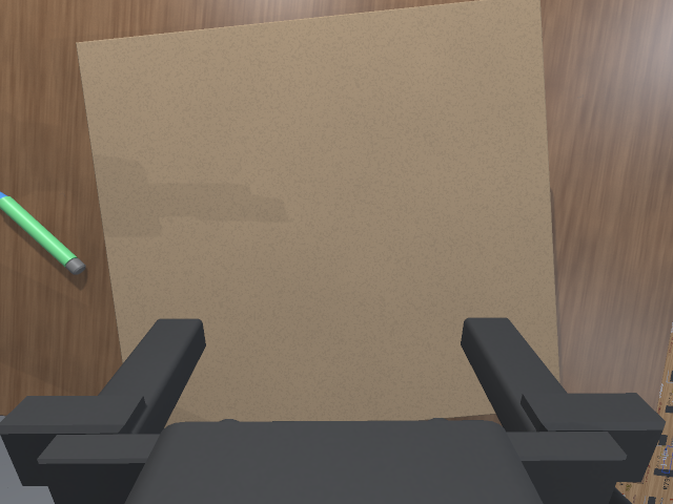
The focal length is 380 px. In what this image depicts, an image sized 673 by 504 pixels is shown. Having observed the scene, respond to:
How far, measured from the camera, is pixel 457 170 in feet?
0.638

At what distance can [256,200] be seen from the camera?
197mm

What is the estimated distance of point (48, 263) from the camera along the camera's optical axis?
0.888 ft

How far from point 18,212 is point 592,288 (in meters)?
0.397

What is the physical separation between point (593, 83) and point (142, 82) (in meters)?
0.279

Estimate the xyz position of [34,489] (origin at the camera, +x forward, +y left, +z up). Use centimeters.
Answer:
(66.3, 52.1, -41.1)

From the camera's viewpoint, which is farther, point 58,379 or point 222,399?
point 58,379

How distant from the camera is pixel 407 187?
0.195m

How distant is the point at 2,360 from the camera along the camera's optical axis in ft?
0.907

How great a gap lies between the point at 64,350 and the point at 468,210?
289 millimetres

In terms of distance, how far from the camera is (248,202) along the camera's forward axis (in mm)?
197

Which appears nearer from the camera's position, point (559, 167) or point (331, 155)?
point (331, 155)

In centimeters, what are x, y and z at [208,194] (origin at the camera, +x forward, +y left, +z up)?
(19.6, 6.5, 2.9)

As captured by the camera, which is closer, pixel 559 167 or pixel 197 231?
pixel 197 231

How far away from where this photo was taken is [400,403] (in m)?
0.205

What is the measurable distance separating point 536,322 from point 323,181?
5.25 inches

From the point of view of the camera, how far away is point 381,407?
205mm
